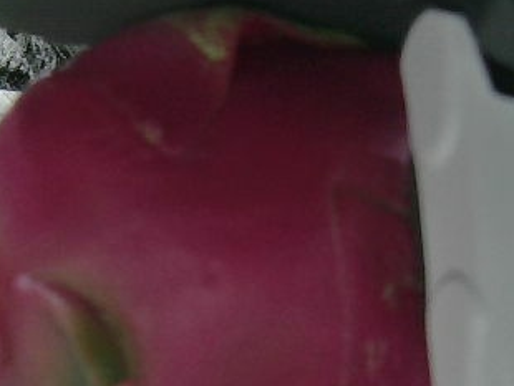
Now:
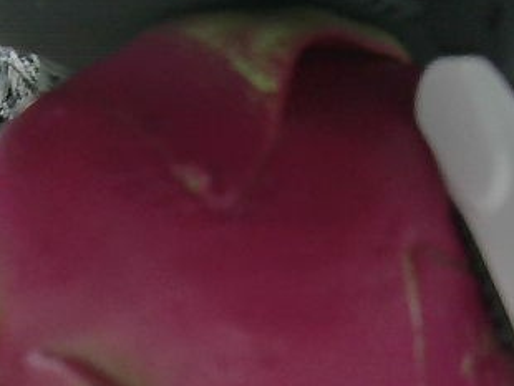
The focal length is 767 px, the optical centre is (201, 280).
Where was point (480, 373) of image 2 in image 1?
moved
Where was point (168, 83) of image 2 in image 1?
moved
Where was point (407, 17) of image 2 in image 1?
moved
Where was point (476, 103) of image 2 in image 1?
moved
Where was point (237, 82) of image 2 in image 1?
moved
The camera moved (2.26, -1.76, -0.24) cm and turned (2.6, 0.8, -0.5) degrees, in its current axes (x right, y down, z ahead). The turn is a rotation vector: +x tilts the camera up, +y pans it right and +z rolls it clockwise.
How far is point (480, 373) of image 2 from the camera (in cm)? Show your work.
Same point in image 1: it moved, so can't triangulate
Depth ~ 8.0 cm
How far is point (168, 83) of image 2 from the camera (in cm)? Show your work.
Same point in image 1: it moved, so can't triangulate
Depth ~ 8.1 cm
